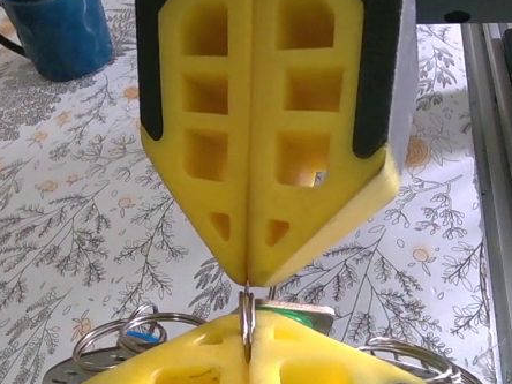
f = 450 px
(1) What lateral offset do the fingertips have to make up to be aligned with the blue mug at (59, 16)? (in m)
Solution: left: 0.168
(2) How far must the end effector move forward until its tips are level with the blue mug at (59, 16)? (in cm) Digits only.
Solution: 35.4
